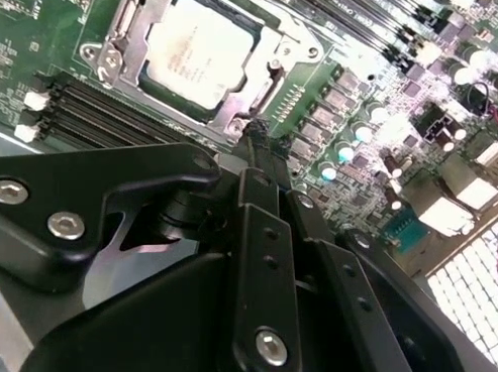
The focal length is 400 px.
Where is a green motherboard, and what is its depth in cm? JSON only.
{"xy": [370, 46], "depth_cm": 18.8}
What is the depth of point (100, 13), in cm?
18.7
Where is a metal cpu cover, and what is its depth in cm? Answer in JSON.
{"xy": [180, 38], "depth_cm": 18.4}
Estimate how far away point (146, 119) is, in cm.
21.4
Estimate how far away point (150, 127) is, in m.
0.216
